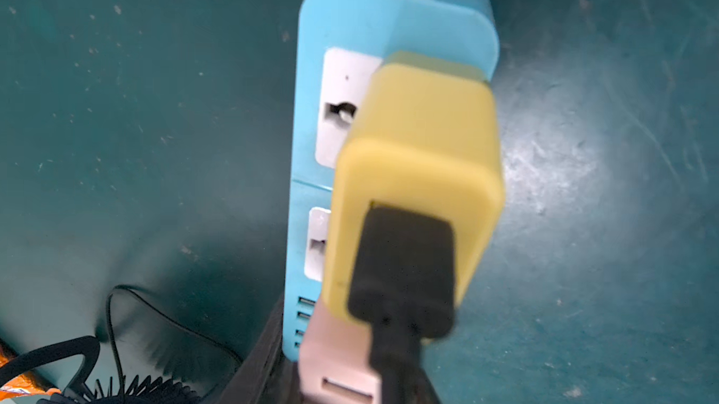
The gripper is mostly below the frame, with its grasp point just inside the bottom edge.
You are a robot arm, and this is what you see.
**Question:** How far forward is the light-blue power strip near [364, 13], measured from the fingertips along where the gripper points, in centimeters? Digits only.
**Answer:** 3.0

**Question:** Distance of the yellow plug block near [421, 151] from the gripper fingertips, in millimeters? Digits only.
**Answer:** 66

